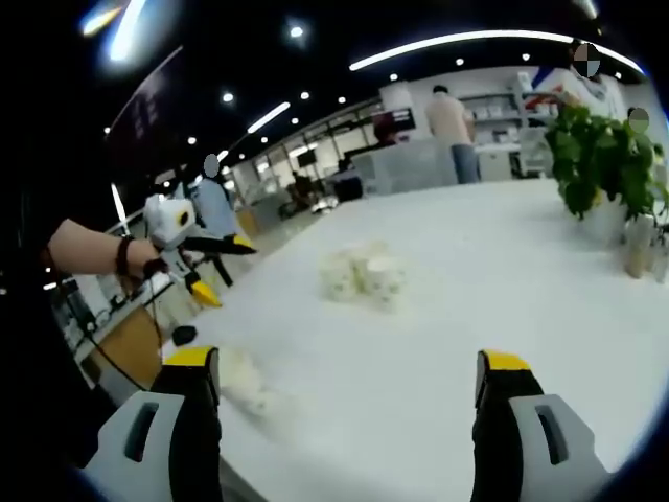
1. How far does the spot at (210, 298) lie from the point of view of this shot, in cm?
The spot at (210, 298) sits about 25.1 cm away.
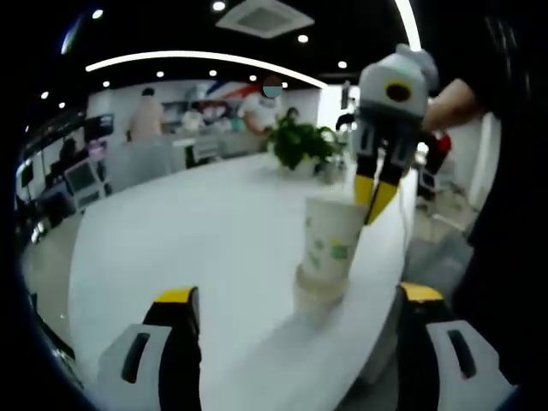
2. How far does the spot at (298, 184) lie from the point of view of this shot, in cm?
The spot at (298, 184) sits about 82.7 cm away.
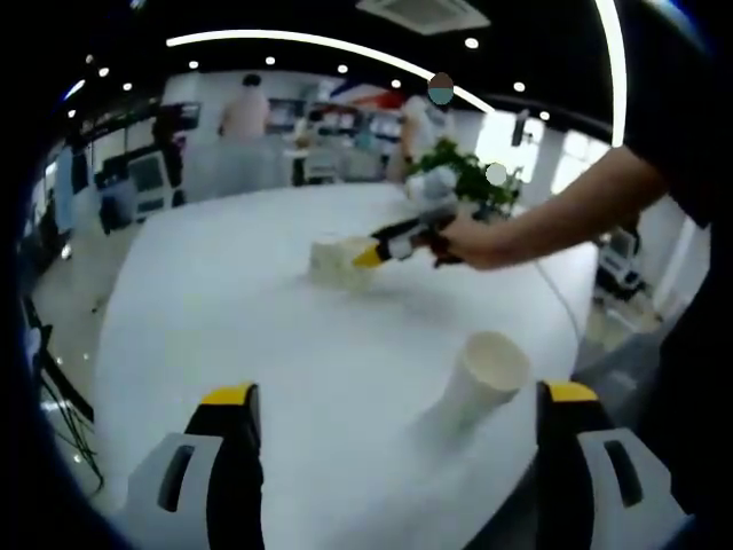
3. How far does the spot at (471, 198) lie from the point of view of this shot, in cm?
The spot at (471, 198) sits about 78.3 cm away.
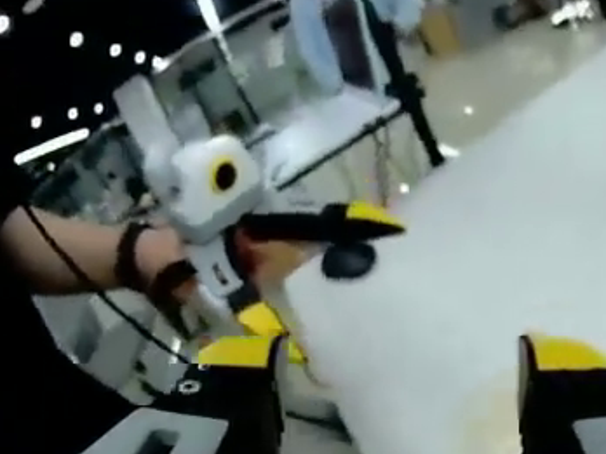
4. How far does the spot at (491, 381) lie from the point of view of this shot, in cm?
The spot at (491, 381) sits about 27.8 cm away.
